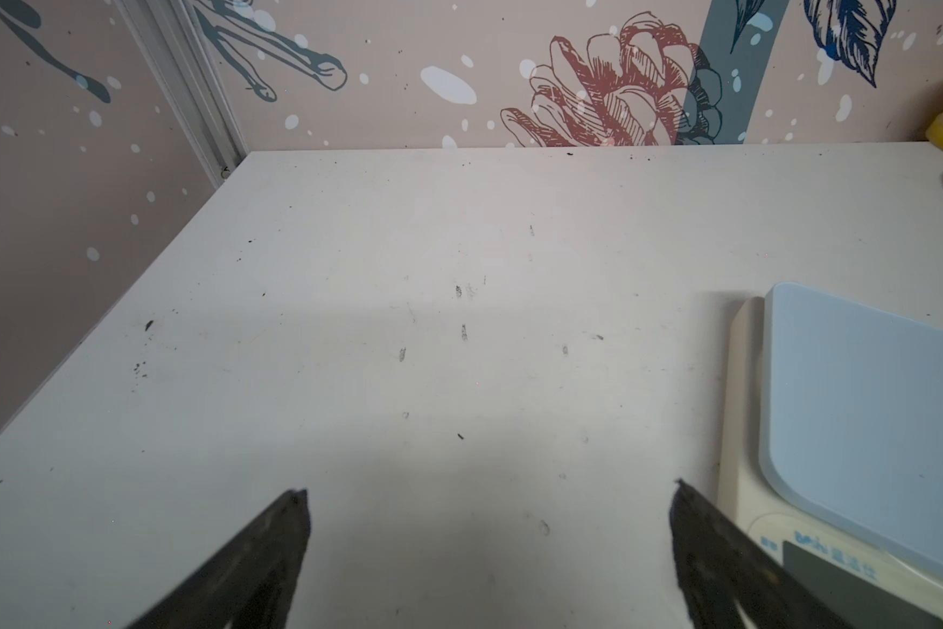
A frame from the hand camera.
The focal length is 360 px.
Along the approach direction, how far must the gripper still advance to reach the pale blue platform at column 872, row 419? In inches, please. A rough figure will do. 2 in ahead.
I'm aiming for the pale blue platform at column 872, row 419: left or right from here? Should be right.
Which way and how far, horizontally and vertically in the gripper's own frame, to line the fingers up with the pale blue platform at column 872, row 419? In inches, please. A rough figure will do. It's 7 in right and 1 in down.
